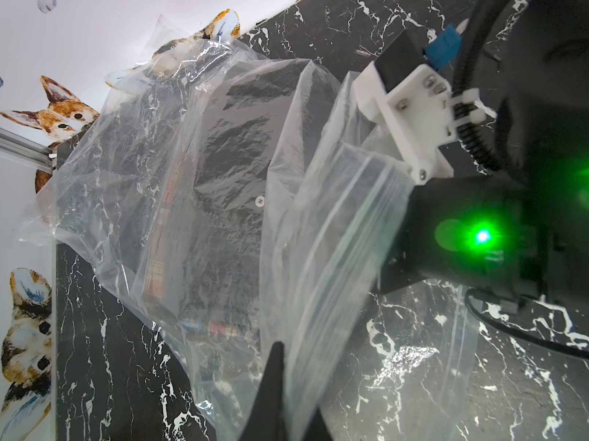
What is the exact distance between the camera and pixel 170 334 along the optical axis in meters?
0.36

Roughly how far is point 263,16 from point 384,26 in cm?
22.8

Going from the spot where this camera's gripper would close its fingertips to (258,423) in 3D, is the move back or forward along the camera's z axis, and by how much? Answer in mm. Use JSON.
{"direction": "back", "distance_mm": 35}

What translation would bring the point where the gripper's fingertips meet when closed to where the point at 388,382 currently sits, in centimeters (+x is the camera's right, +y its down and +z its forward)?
(10.9, 12.3, 19.2)

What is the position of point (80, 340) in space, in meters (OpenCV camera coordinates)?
(-0.368, 0.192, 0.415)

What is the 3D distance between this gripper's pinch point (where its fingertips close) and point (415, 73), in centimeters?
16.2

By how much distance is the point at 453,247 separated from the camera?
0.407 ft

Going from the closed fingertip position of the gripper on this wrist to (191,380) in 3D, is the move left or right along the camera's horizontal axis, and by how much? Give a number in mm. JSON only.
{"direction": "left", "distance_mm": 140}

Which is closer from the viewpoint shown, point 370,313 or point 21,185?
point 370,313

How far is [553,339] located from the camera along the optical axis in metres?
0.26

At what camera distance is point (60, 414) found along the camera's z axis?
15.59 inches

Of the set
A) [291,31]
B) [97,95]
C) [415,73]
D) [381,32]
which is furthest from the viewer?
[97,95]

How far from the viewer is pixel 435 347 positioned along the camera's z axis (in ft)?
0.93

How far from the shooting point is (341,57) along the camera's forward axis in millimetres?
383

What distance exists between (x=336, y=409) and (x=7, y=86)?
2.420 feet

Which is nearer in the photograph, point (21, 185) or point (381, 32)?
point (381, 32)

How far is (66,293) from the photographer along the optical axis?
0.45 m

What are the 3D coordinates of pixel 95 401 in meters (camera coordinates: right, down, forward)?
(-0.314, 0.268, 0.384)

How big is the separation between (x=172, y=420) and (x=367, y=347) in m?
0.29

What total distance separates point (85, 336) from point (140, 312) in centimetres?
12.2

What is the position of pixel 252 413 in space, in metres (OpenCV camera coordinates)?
(-0.011, 0.046, 0.064)

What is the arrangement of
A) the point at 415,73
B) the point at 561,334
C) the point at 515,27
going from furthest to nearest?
the point at 561,334
the point at 415,73
the point at 515,27

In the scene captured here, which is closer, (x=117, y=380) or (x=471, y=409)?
(x=471, y=409)

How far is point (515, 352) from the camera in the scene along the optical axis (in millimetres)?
265

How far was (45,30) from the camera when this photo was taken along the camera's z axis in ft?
1.24

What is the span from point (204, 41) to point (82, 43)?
206 mm

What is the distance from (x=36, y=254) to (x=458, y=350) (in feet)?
2.51
